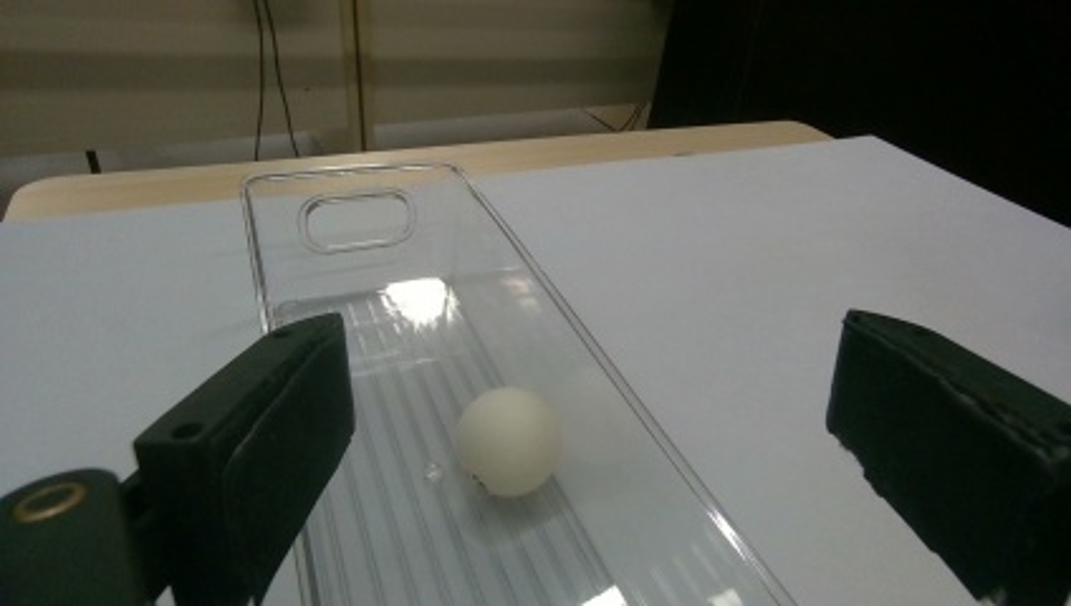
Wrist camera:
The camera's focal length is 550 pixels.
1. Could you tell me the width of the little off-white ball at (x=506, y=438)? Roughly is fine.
4cm
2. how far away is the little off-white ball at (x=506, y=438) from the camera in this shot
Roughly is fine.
20cm
